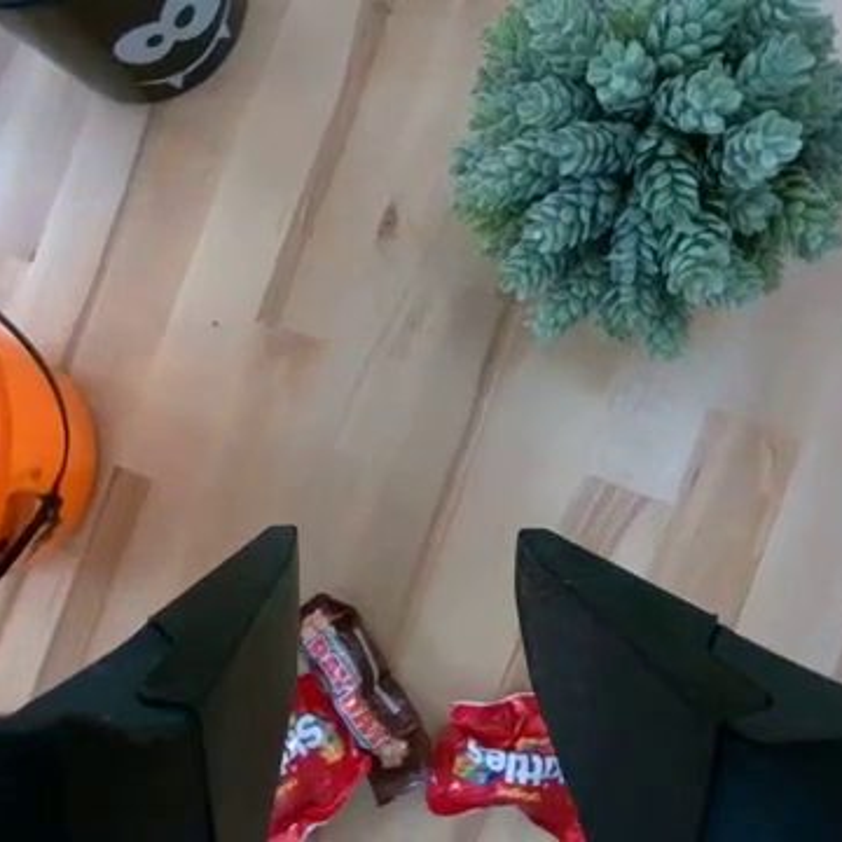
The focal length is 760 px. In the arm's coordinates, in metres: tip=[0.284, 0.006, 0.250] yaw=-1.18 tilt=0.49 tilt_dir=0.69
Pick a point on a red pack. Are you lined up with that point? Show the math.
Red pack: at (492, 751)
Where the gripper would land: (449, 532)
Error right in the picture: about 0.017 m
Error up in the picture: about -0.096 m
Picture right, in the arm's axes = (cos(yaw), sin(yaw)) = (cos(-1.18), sin(-1.18)) = (0.381, -0.925)
Picture up, in the arm's axes = (-sin(yaw), cos(yaw)) = (0.925, 0.381)
Move = error right * picture right + error up * picture up = 0.017 * (0.381, -0.925) + (-0.096) * (0.925, 0.381) = (-0.082, -0.052) m
Goal = tip + move = (0.284, 0.006) + (-0.082, -0.052) = (0.202, -0.046) m
Distance to move = sqrt((-0.082)^2 + (-0.052)^2) = 0.097 m
Lined up (within 0.02 m)? 0.097 >= 0.02, so no
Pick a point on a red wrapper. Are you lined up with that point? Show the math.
Red wrapper: at (326, 768)
Where the gripper would land: (449, 532)
Error right in the picture: about -0.057 m
Error up in the picture: about -0.105 m
Picture right, in the arm's axes = (cos(yaw), sin(yaw)) = (cos(-1.18), sin(-1.18)) = (0.381, -0.925)
Picture up, in the arm's axes = (-sin(yaw), cos(yaw)) = (0.925, 0.381)
Move = error right * picture right + error up * picture up = -0.057 * (0.381, -0.925) + (-0.105) * (0.925, 0.381) = (-0.119, 0.013) m
Goal = tip + move = (0.284, 0.006) + (-0.119, 0.013) = (0.165, 0.019) m
Distance to move = sqrt((-0.119)^2 + 0.013^2) = 0.120 m
Lined up (within 0.02 m)? 0.120 >= 0.02, so no
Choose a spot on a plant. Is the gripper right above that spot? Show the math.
Plant: at (674, 120)
Where the gripper would land: (449, 532)
Error right in the picture: about 0.075 m
Error up in the picture: about 0.129 m
Picture right, in the arm's axes = (cos(yaw), sin(yaw)) = (cos(-1.18), sin(-1.18)) = (0.381, -0.925)
Picture up, in the arm's axes = (-sin(yaw), cos(yaw)) = (0.925, 0.381)
Move = error right * picture right + error up * picture up = 0.075 * (0.381, -0.925) + 0.129 * (0.925, 0.381) = (0.148, -0.020) m
Goal = tip + move = (0.284, 0.006) + (0.148, -0.020) = (0.432, -0.014) m
Distance to move = sqrt(0.148^2 + (-0.020)^2) = 0.149 m
Lined up (within 0.02 m)? 0.149 >= 0.02, so no
